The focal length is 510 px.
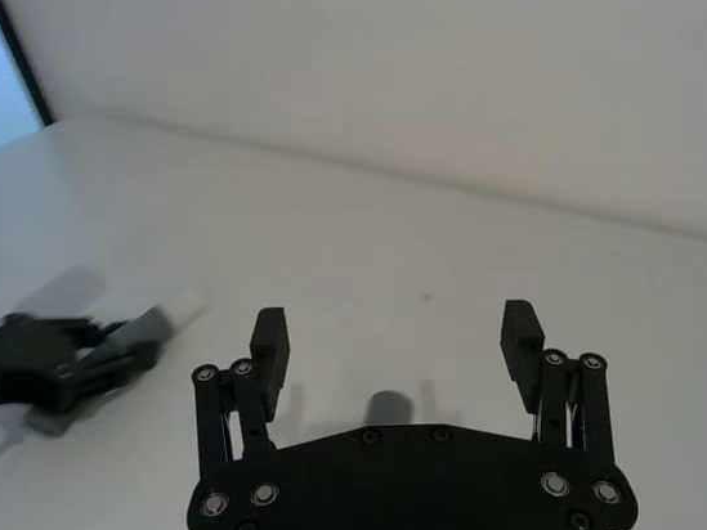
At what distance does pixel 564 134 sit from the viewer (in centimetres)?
46.4

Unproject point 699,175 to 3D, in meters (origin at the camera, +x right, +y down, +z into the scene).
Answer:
(0.310, -0.080, 0.434)

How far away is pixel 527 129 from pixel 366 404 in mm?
308

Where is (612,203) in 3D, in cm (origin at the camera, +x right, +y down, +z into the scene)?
(25.6, -6.0, 48.6)

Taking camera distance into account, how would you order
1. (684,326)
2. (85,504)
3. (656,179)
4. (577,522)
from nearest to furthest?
(577,522) → (85,504) → (684,326) → (656,179)

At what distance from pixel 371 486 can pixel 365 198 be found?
434mm

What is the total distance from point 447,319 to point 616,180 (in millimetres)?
233

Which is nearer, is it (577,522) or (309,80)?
(577,522)

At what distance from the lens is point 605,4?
1.252 ft

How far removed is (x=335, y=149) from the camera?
1.934 ft

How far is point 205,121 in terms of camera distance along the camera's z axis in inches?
25.59

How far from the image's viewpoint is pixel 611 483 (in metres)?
0.105

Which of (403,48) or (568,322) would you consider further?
(403,48)

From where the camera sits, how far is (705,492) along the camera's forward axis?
0.908 feet

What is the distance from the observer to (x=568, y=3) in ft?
1.288

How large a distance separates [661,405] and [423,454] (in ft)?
0.927

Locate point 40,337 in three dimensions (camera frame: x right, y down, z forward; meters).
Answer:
(-0.192, 0.045, 0.319)

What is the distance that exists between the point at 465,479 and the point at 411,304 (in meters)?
0.295

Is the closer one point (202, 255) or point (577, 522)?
point (577, 522)

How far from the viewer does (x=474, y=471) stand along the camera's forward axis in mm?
109

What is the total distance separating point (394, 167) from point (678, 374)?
13.55 inches

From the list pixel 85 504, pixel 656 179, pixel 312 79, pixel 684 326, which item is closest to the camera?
pixel 85 504

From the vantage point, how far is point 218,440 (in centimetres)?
13.2
